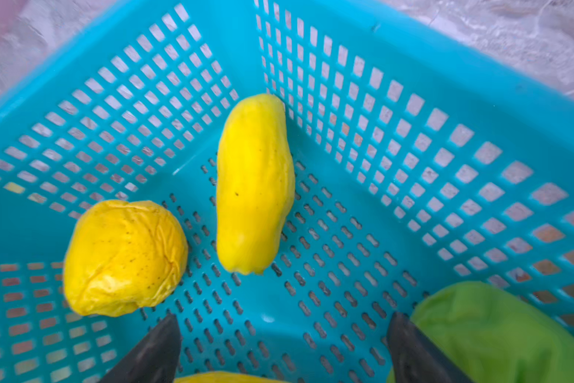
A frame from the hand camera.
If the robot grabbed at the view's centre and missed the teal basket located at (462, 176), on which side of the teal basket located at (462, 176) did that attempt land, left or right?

Left

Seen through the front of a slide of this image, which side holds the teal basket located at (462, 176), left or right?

Right

